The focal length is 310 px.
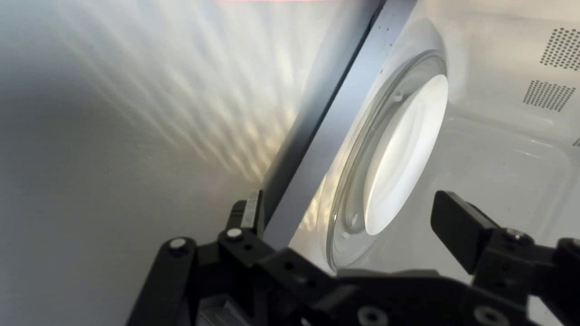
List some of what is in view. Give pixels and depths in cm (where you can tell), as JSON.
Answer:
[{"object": "white dish", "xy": [407, 154], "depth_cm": 39.3}, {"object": "round glass turntable", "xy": [335, 217]}]

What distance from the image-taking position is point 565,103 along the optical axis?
34.7cm

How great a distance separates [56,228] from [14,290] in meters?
0.03

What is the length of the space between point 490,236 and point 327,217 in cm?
17.5

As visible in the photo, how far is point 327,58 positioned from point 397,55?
0.06 meters

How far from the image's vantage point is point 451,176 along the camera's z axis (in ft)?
1.54

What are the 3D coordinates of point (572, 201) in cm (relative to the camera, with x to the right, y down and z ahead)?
(35.5, 4.8, 38.3)

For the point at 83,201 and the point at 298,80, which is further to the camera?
the point at 298,80

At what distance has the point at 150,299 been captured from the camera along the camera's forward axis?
81mm

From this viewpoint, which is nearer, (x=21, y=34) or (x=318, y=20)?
(x=21, y=34)

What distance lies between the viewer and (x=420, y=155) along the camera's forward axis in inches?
15.89

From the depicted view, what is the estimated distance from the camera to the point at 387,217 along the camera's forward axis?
0.38 metres

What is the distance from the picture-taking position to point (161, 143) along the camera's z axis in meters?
0.18

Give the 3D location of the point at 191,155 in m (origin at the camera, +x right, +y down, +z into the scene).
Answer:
(-0.060, -0.004, 0.197)

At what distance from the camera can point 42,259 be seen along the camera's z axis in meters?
0.15

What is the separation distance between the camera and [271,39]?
211 mm

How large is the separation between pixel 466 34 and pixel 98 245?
36.9 centimetres

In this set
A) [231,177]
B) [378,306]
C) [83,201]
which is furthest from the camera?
[231,177]
